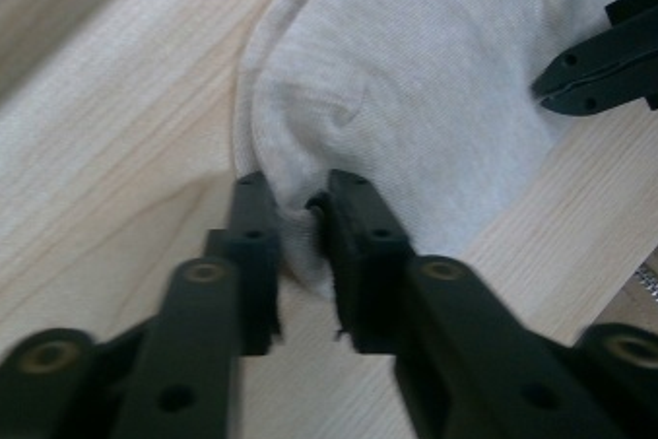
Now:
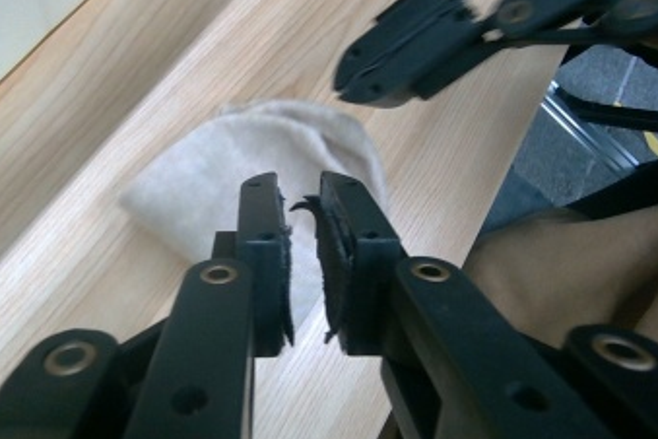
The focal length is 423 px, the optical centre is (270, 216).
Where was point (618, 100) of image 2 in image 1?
out of view
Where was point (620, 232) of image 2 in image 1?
out of view
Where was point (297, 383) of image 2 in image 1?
hidden
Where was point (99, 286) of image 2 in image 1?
[231, 100]
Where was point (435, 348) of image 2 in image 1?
on the gripper
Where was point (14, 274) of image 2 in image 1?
[106, 54]
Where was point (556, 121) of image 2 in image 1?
out of view
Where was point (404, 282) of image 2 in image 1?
on the gripper
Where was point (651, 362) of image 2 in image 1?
on the gripper
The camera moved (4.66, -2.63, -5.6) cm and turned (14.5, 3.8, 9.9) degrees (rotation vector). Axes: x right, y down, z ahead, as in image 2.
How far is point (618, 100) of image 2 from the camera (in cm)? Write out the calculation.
Same point in image 1: out of view, so can't triangulate
Estimated depth ≈ 115.7 cm
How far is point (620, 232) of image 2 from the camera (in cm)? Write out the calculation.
Same point in image 1: out of view, so can't triangulate
Estimated depth ≈ 24.7 cm
